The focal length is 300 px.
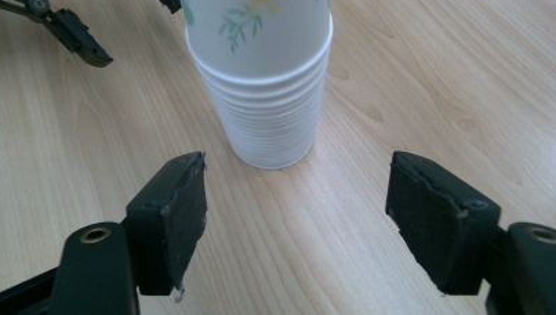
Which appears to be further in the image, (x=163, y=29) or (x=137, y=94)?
(x=163, y=29)

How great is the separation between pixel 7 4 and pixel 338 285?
0.903ft

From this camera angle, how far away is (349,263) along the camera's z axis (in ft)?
0.696

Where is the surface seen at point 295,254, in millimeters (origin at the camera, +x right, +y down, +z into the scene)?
(13, 70, 215)

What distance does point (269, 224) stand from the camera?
0.734 feet

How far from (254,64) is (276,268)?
145 millimetres

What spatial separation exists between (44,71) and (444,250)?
358 millimetres

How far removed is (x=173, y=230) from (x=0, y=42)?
0.372 meters

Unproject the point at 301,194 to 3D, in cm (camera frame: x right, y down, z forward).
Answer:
(1.8, 2.8, 23.2)

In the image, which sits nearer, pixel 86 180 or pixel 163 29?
pixel 86 180

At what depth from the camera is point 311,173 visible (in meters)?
0.238

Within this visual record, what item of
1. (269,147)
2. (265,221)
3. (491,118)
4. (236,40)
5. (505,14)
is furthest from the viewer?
(505,14)

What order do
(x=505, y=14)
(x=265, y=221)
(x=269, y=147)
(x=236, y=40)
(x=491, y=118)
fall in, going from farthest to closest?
(x=505, y=14) → (x=491, y=118) → (x=265, y=221) → (x=269, y=147) → (x=236, y=40)

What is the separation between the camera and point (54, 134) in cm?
25.9

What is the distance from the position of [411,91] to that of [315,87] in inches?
5.47

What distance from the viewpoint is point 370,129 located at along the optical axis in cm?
25.0

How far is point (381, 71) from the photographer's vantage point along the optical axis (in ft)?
0.886

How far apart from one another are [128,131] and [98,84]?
63 mm

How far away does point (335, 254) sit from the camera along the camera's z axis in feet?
0.704

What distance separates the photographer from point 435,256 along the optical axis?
7.6 centimetres

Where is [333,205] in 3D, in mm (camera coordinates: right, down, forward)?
(42, 36, 228)

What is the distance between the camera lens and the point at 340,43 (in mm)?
284

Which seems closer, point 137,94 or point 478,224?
point 478,224
